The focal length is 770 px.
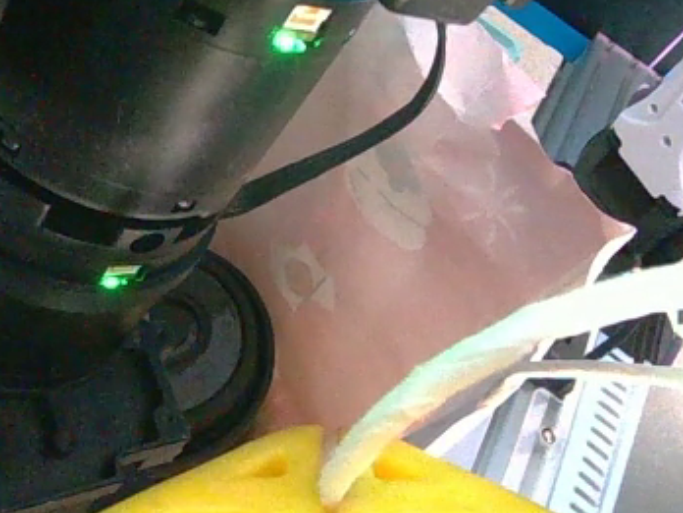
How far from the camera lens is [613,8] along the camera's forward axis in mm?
731

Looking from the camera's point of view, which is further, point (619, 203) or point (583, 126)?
point (583, 126)

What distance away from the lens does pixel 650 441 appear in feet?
1.693

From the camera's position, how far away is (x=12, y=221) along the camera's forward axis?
124 millimetres

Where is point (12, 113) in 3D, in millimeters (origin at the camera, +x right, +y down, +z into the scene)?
(-49, -21, 111)

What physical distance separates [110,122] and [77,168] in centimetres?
1.1

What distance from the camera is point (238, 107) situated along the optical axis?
113 mm

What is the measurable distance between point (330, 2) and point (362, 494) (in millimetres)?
63

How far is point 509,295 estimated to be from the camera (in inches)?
8.76

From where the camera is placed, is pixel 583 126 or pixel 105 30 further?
pixel 583 126

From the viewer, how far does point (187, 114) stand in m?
0.109

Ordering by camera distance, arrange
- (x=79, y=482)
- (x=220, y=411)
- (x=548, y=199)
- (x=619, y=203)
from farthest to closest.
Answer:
(x=619, y=203) → (x=220, y=411) → (x=548, y=199) → (x=79, y=482)

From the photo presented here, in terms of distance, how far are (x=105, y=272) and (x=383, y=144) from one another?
0.131m

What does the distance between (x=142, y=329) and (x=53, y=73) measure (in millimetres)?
91

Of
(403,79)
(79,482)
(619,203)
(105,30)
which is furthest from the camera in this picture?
(619,203)

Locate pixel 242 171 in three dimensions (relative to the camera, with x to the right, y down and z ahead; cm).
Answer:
(-1.7, -1.5, 13.2)

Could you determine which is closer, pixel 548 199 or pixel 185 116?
pixel 185 116

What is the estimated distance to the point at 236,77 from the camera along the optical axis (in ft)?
0.350

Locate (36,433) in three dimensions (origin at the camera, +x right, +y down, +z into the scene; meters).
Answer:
(-0.063, 0.036, 0.158)

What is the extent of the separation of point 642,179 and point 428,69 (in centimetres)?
25.0

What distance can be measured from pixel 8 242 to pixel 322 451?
72 mm

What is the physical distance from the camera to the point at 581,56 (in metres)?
0.729

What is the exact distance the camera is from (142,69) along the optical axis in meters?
0.102
